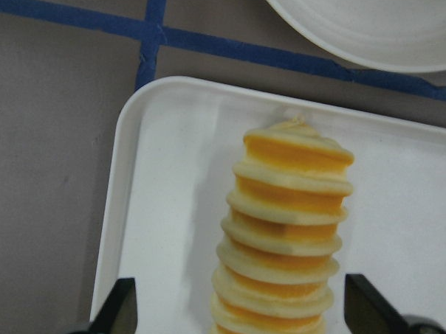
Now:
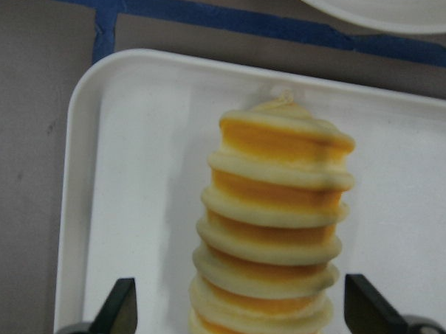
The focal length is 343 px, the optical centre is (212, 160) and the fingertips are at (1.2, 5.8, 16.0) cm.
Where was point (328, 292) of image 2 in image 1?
[330, 280]
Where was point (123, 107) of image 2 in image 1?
[160, 123]
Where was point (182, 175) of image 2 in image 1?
[207, 181]
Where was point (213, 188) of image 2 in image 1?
[238, 192]
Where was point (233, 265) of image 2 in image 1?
[254, 256]
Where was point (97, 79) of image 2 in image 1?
[141, 100]
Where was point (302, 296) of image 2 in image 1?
[310, 282]
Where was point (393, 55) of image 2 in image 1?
[385, 86]
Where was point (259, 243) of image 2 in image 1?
[276, 237]
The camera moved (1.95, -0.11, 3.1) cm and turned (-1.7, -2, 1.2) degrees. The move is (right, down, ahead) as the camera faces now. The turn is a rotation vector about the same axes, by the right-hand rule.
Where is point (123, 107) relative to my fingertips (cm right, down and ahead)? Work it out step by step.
Same point in image 1: (160, 123)
Lens distortion: small
With the camera's turn undone = (160, 123) rotated by (1.7, 2, -1.2) degrees = (171, 114)
Parallax in x = 171 - 123 = 48 px
Pixels from centre = 171 - 212 = -41 px
Depth = (focal length * move right - pixels from centre * move ahead) / parallax = (343 * 1.95 - (-41) * 3.1) / 48 = (668.85 - (-127.1)) / 48 = 795.95 / 48 = 16.6 cm
Right of the camera = (x - centre x) * depth / focal length = (123 - 212) * 16.6 / 343 = -4.3 cm
Down from the camera = (y - centre y) * depth / focal length = (107 - 160) * 16.6 / 343 = -2.6 cm
Offset = (right, down, depth) - fingertips = (-4.3, -2.6, 16.6) - (1.2, 5.8, 16.0) = (-5.5, -8.4, 0.6) cm
If I closed now, would that point be between the fingertips? no
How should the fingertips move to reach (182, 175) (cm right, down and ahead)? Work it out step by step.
Same point in image 1: (207, 181)
Lens distortion: small
With the camera's turn undone = (207, 181) rotated by (1.7, 2, -1.2) degrees = (219, 171)
Parallax in x = 219 - 182 = 37 px
Pixels from centre = 219 - 212 = 7 px
Depth = (focal length * move right - pixels from centre * move ahead) / parallax = (343 * 1.95 - 7 * 3.1) / 37 = (668.85 - 21.7) / 37 = 647.15 / 37 = 17.5 cm
Right of the camera = (x - centre x) * depth / focal length = (182 - 212) * 17.5 / 343 = -1.5 cm
Down from the camera = (y - centre y) * depth / focal length = (175 - 160) * 17.5 / 343 = 0.8 cm
Offset = (right, down, depth) - fingertips = (-1.5, 0.8, 17.5) - (1.2, 5.8, 16.0) = (-2.7, -5.0, 1.5) cm
If I closed now, would that point be between the fingertips? no
